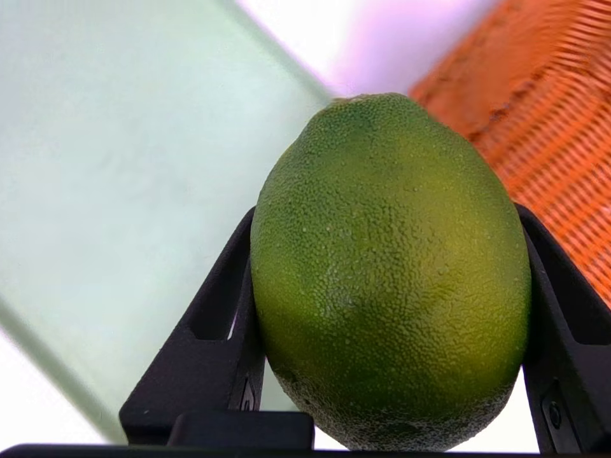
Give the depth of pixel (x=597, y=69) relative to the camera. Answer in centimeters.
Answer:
24.9 cm.
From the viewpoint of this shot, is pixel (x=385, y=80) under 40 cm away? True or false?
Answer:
True.
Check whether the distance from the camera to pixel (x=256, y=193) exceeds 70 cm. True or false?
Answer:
False.
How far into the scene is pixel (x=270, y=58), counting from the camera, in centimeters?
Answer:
29.8 cm.
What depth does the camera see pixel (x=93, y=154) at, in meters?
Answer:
0.307 m.
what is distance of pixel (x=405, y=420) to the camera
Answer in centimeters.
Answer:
7.7 cm.
